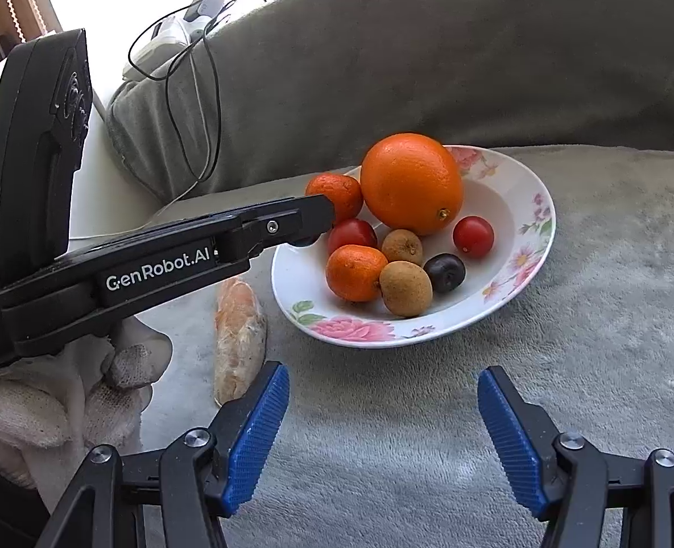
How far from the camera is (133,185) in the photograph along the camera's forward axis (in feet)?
1.642

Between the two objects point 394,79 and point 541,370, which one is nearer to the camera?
point 541,370

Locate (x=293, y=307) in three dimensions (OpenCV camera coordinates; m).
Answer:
(-0.025, 0.019, 0.198)

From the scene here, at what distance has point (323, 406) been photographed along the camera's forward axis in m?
0.178

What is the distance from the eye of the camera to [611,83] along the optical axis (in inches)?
7.75

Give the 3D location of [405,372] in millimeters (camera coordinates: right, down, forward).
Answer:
(34, 50, 171)

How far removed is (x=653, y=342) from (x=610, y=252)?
0.065 meters

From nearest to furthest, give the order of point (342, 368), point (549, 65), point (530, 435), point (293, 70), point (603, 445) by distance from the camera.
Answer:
point (530, 435), point (603, 445), point (342, 368), point (549, 65), point (293, 70)

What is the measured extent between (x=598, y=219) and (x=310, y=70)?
28.2 centimetres

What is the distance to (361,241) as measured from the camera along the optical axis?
0.221m

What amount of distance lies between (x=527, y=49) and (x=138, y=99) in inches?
18.28

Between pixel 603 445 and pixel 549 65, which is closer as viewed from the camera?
pixel 603 445

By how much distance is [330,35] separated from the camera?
0.876ft

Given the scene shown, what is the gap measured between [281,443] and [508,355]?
0.408 ft

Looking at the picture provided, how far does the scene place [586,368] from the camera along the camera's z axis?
12.9cm

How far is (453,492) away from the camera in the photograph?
0.390ft

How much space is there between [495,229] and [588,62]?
184mm

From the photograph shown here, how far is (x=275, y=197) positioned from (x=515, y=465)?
13.35 inches

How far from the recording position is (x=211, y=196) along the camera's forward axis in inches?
17.52

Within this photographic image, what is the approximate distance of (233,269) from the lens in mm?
99

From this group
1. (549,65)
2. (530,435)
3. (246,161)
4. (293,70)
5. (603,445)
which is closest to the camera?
(530,435)

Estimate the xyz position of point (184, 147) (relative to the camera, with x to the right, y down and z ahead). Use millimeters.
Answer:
(-212, -171, 427)

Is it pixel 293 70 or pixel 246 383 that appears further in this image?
pixel 293 70
